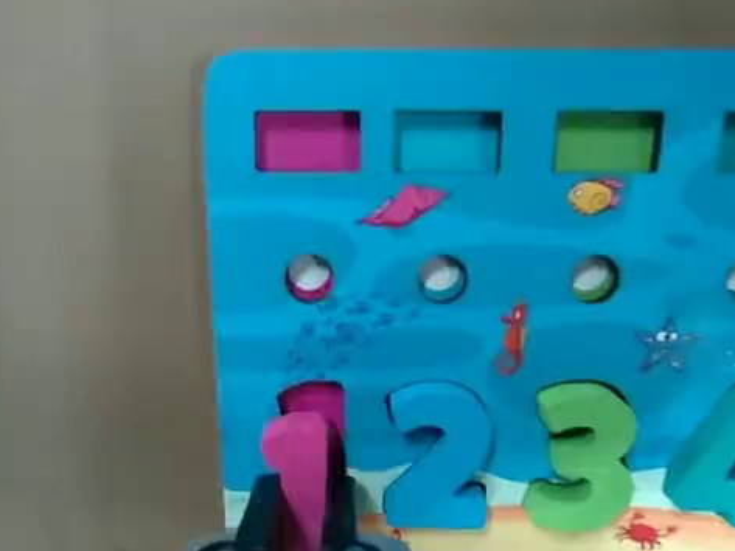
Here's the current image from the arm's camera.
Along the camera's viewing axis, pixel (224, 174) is 15 centimeters out.
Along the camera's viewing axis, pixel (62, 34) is 15 centimeters out.
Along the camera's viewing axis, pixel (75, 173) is 15 centimeters out.
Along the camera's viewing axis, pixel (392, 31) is 15 centimeters out.
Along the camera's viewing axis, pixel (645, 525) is 17 centimeters out.
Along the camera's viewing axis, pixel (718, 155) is 16 centimeters out.
